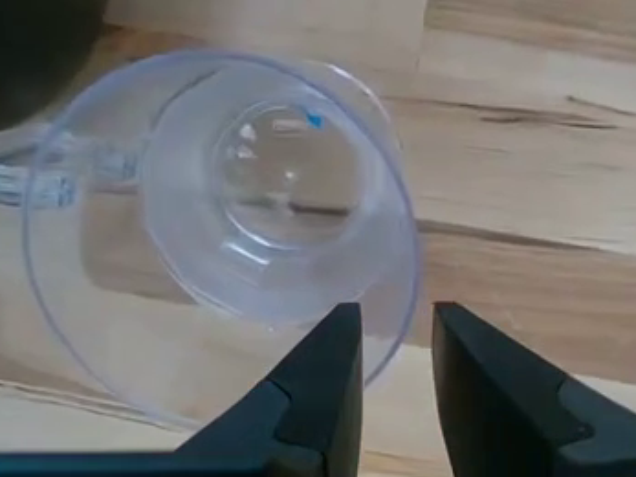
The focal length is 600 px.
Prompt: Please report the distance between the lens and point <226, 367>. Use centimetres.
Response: 21.0

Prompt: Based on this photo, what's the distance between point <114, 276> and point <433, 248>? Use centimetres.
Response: 10.7

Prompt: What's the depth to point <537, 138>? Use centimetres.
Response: 17.1

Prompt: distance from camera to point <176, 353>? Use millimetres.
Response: 211

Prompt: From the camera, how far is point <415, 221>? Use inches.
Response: 7.3

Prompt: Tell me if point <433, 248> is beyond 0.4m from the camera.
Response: no

